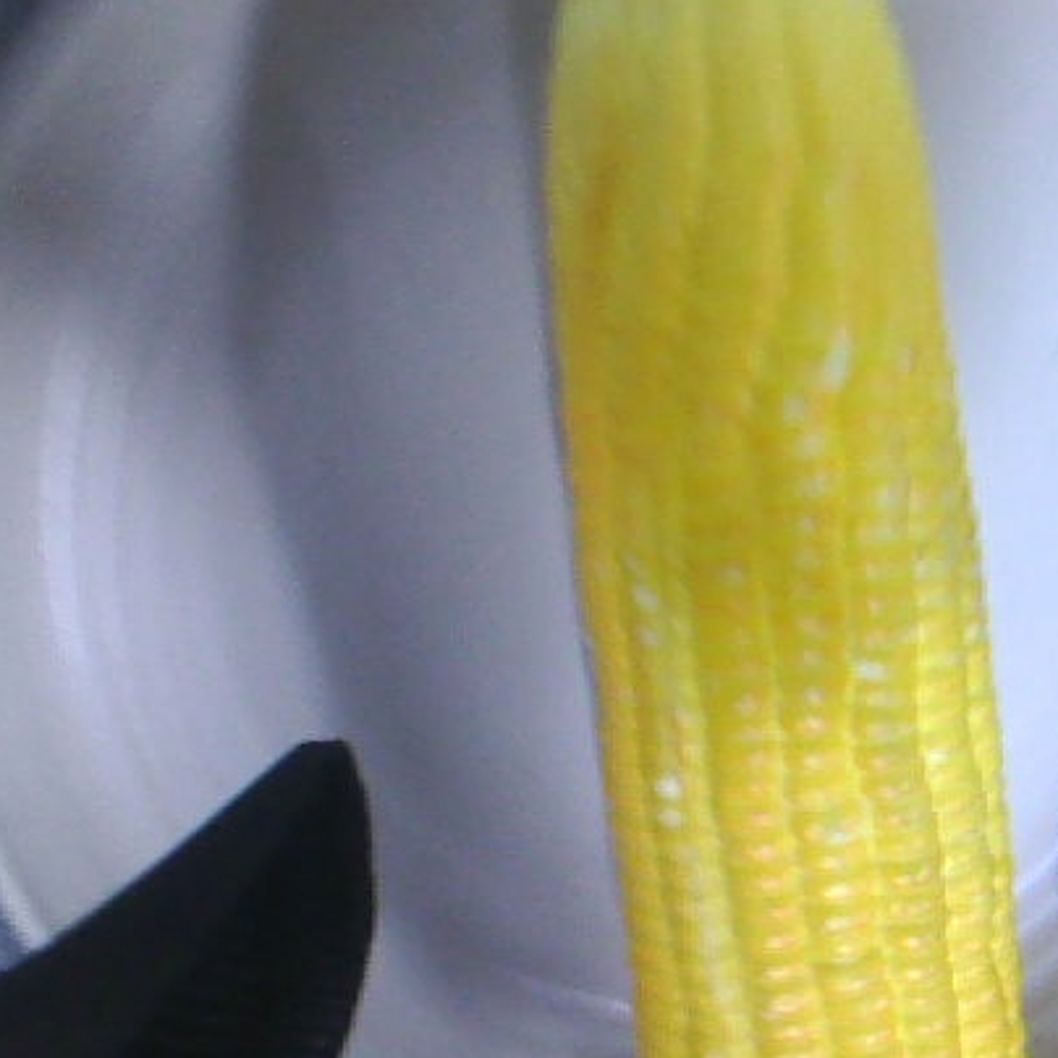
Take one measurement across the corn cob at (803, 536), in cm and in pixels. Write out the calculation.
Physical span ≈ 4.5 cm
Edges: (581, 560), (972, 519)
Apparent span = √((972 - 581)² + (560 - 519)²) = 393 px
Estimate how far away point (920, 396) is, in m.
0.137
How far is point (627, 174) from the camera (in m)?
0.129
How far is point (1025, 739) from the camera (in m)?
0.193
